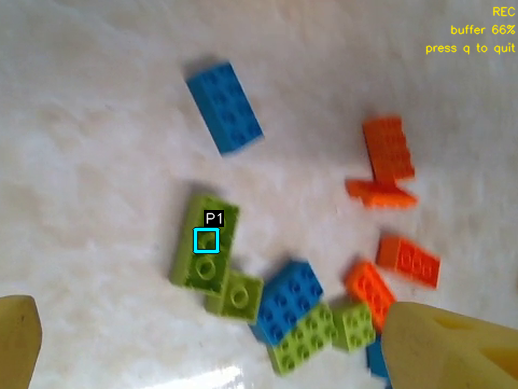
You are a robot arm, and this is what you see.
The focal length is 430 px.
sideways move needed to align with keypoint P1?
left by 0.004 meters
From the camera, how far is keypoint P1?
0.294 meters
